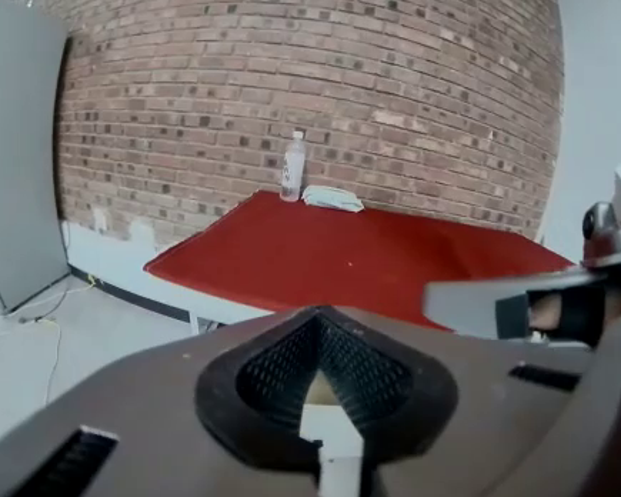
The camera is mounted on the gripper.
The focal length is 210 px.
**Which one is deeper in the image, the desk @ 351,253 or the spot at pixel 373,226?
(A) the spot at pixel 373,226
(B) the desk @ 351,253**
(A)

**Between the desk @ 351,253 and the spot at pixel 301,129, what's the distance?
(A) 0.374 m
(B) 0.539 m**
(B)

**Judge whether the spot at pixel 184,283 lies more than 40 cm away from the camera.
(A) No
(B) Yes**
(A)

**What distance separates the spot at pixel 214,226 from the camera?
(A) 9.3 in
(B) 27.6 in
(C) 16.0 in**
(C)

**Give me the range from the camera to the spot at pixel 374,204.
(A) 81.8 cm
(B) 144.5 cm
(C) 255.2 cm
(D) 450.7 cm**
(A)

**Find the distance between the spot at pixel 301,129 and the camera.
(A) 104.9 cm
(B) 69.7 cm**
(B)

